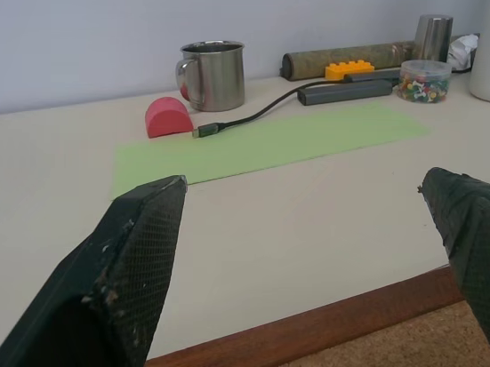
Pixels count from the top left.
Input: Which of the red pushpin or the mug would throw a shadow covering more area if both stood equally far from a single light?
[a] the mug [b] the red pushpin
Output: a
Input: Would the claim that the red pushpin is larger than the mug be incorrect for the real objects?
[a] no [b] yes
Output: b
